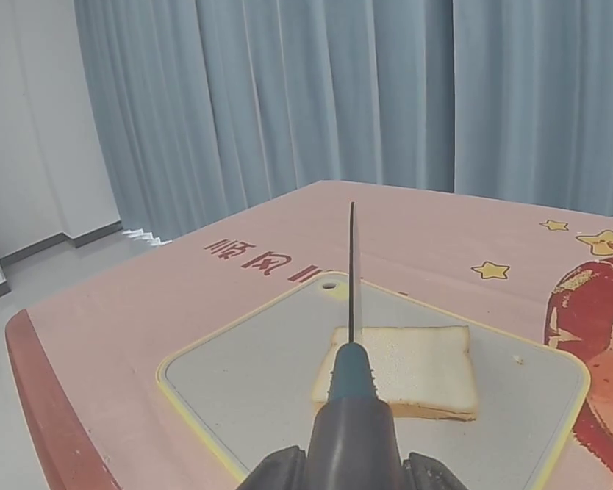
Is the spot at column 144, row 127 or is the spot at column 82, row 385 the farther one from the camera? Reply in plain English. Comparing the spot at column 144, row 127 with the spot at column 82, row 385, the object at greater depth is the spot at column 144, row 127.
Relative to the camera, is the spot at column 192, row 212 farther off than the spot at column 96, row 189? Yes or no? no
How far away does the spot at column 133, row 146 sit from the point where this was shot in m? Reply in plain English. The distance from the camera to the spot at column 133, row 146 is 2.58 m.
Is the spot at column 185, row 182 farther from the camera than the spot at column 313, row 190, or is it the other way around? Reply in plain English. Given the spot at column 185, row 182 and the spot at column 313, row 190, the farther one from the lens is the spot at column 185, row 182.
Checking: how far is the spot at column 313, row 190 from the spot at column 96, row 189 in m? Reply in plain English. The distance separating the spot at column 313, row 190 and the spot at column 96, row 189 is roughly 3.09 m.
